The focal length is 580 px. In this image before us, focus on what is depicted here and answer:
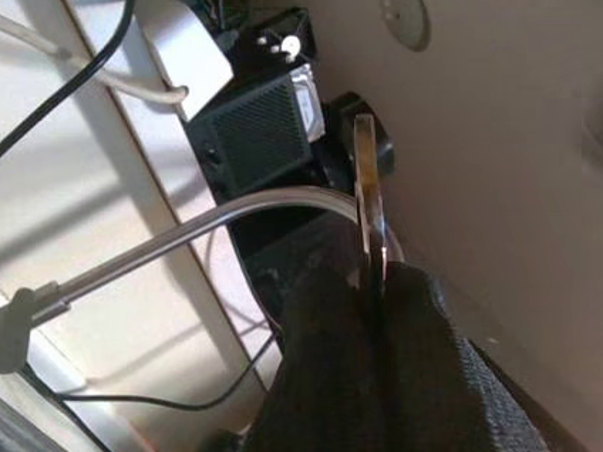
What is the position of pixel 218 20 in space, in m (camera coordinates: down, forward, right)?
(-0.149, 0.432, -0.060)

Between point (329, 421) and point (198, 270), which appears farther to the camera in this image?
point (198, 270)

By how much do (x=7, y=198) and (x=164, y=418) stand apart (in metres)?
0.37

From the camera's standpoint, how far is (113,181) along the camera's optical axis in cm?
49.8

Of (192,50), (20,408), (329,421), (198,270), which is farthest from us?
(198,270)

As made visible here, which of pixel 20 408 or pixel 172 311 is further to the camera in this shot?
pixel 172 311

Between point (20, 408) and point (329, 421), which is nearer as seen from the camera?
point (329, 421)

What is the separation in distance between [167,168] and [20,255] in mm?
148

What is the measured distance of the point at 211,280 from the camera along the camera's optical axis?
1.973 feet

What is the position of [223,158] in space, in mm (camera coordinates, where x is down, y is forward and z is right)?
(-69, 613, -81)

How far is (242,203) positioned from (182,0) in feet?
0.50

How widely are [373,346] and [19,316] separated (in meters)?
0.40

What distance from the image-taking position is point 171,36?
1.299 feet

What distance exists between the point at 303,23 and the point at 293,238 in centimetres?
27.5

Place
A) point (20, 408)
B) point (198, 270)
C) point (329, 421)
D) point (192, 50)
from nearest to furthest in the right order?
1. point (329, 421)
2. point (192, 50)
3. point (20, 408)
4. point (198, 270)

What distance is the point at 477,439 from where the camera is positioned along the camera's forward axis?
5.9 centimetres

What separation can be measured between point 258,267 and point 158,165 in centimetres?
21.2

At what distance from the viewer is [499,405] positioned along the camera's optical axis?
6.3 cm

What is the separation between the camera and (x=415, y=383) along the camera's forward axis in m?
0.07

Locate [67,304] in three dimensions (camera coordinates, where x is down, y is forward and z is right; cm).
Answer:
(6.2, 44.6, -18.0)

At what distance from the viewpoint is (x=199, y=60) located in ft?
1.34

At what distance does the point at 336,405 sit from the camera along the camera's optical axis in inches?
2.50

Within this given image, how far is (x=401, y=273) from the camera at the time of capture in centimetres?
9.0
